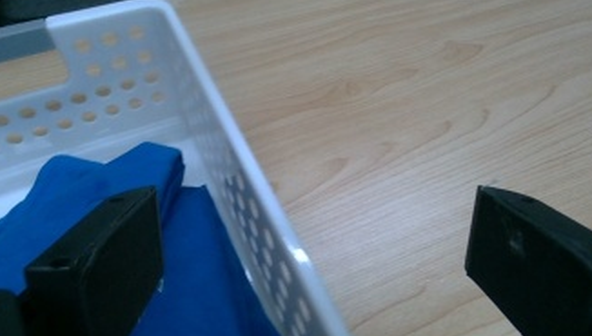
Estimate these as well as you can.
Q: Which is farther out, the blue cloth at x=200, y=331 or pixel x=249, y=9?
A: Pixel x=249, y=9
Q: From the camera's point of view, how much farther is pixel x=552, y=124 than the basket wall at x=255, y=213?
A: 13.1 centimeters
Q: Estimate the distance from the camera to pixel x=398, y=295.
A: 21.0 centimeters
Q: What's the z-distance of pixel x=198, y=313 from the camera?
A: 16.8 centimeters
